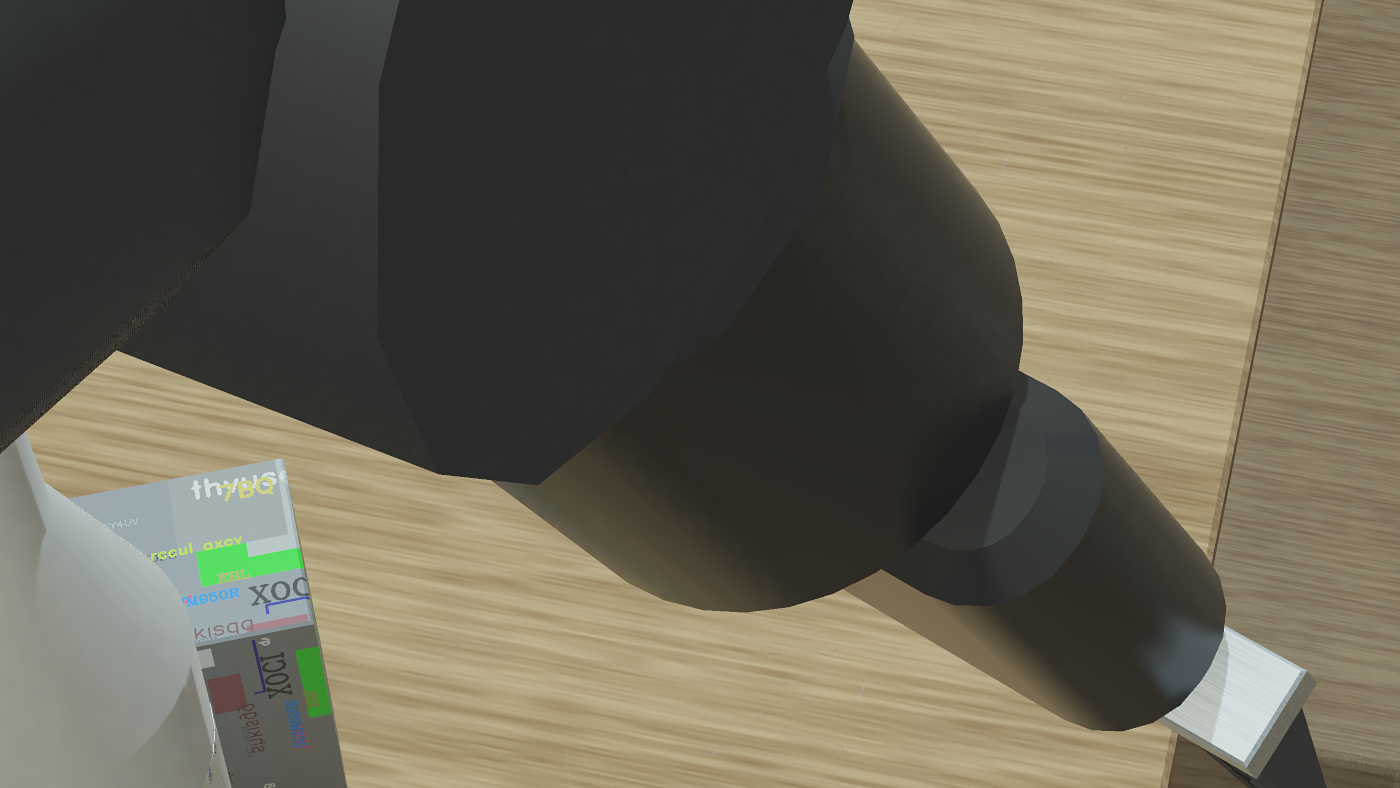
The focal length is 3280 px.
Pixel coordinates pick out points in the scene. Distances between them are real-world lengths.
Straight-line distance, point 591,725 to point 874,79: 608 millimeters.
From the lens, point 61,361 is about 206 millimeters away.
Of point 874,79 and point 369,465, the one nearer the lens is point 874,79.
Point 591,725 is at a depth of 939 millimeters.
The estimated depth of point 886,285 from the camera is 343 millimeters.
Of point 1319,480 and point 60,547, the more distant from the viewpoint is point 1319,480.
A string stretched from point 60,547 to point 886,285 would measure 385 millimeters.
